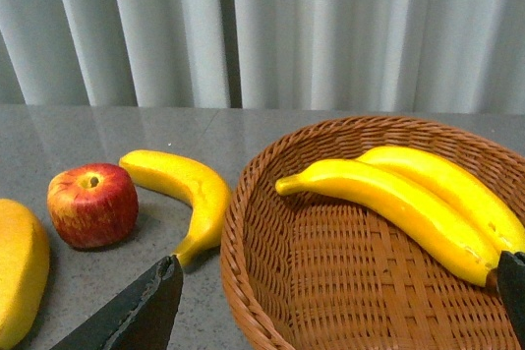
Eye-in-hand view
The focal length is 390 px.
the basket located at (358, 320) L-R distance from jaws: Right 3 cm.
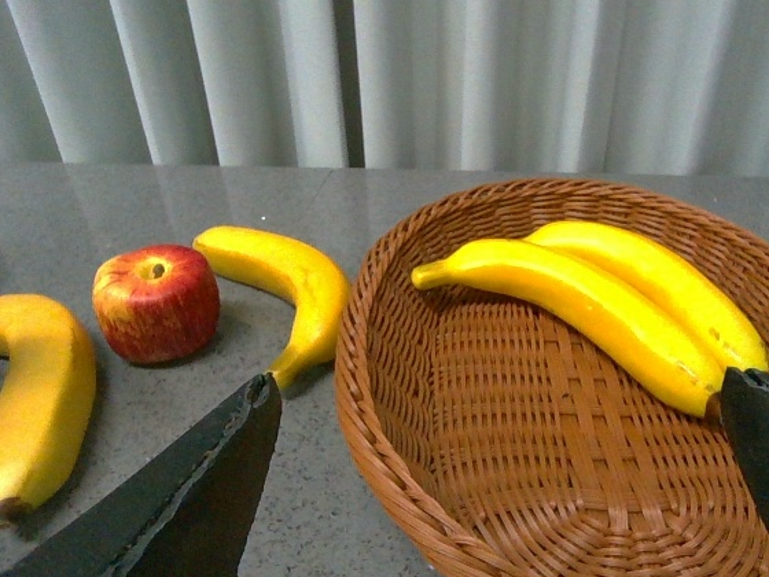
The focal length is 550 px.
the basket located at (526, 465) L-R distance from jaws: Right 3 cm.
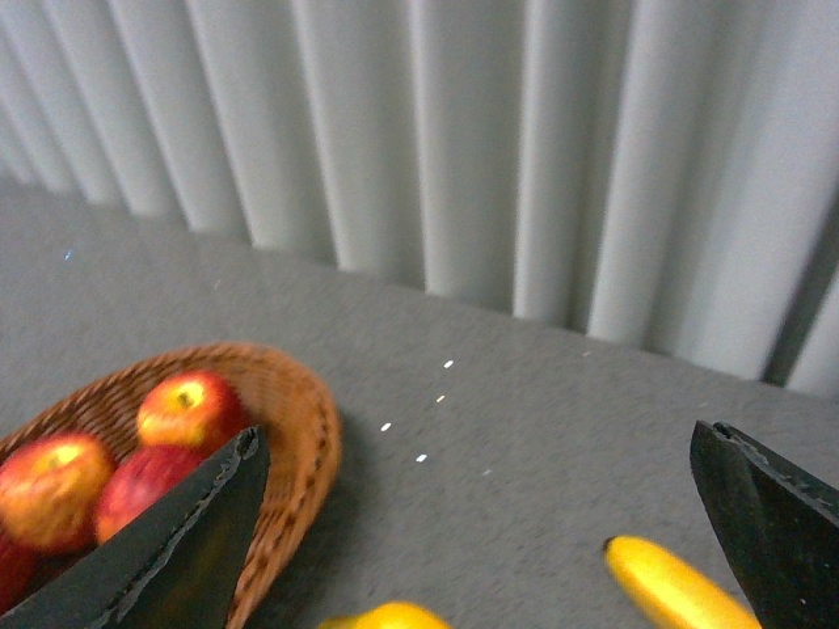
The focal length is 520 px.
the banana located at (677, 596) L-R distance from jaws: Right 13 cm.
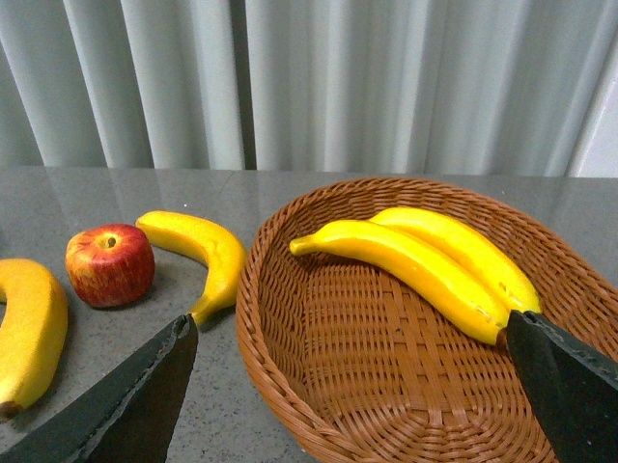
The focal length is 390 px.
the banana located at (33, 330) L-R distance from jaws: Left 21 cm.
